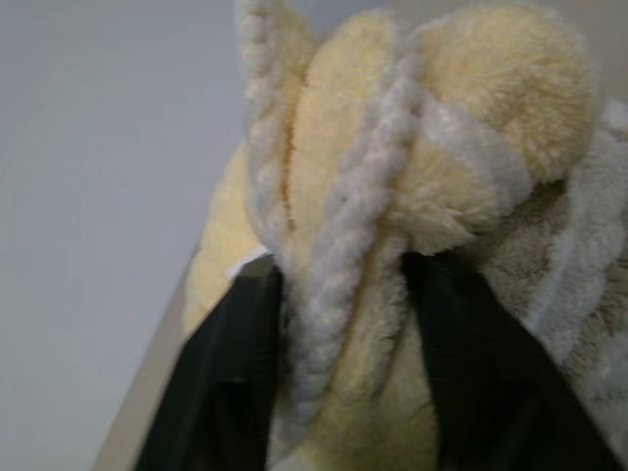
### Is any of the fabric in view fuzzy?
Yes, it looks fuzzy.

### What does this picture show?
Two dark gripper fingers are around a bunched pale yellow fluffy cloth with white trim, next to a greyish-brown striped one.

### Guess how far the folded pale yellow terry towel at <413, 195> is from the lens. [cm]
7.3 centimetres

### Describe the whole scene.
A close-up, slightly blurry view shows a soft, fluffy pale yellow cloth with white bands, bunched up between two dark gripper fingers. A greyish-brown fuzzy cloth with white stripes is on the right. A plain, pale grey surface fills the left side.

### Depth of the point at <477, 121> from the viewer? [cm]
7.2 centimetres

### I want to know how far the point at <468, 138> is from the folded pale yellow terry towel at <413, 195>. [cm]
1.4 centimetres

